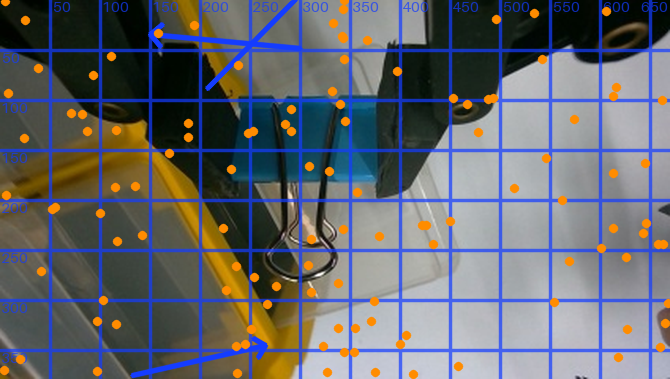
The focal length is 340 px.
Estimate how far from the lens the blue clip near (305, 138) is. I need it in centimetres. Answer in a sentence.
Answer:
The camera sees the blue clip near (305, 138) at a depth of 8.4 cm.
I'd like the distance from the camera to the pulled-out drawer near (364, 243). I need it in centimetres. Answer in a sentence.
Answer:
From the viewpoint of this photo, the pulled-out drawer near (364, 243) is 24.0 cm away.
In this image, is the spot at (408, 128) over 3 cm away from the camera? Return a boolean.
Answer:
True
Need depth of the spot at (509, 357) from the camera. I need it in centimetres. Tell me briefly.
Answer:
The depth of the spot at (509, 357) is 31.6 cm.
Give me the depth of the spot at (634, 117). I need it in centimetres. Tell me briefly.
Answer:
The spot at (634, 117) sits 23.0 cm from the camera.
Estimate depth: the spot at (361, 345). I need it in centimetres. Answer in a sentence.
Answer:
The spot at (361, 345) appears at a camera distance of 33.0 cm.
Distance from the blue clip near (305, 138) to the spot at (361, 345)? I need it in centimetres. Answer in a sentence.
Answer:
The distance from the spot at (361, 345) to the blue clip near (305, 138) is 29.6 cm.
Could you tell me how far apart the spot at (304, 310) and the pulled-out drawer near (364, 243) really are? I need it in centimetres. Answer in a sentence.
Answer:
Between the spot at (304, 310) and the pulled-out drawer near (364, 243), the distance is 6.6 cm.
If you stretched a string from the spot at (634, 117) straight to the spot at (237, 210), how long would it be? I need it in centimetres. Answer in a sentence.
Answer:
Going straight from the spot at (634, 117) to the spot at (237, 210) covers 28.4 cm.
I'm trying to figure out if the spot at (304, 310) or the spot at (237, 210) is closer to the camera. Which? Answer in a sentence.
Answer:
Between the spot at (304, 310) and the spot at (237, 210), the one that comes first in depth is the spot at (304, 310).
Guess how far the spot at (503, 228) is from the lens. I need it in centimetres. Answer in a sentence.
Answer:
Measured from the camera, the spot at (503, 228) is 26.9 cm away.
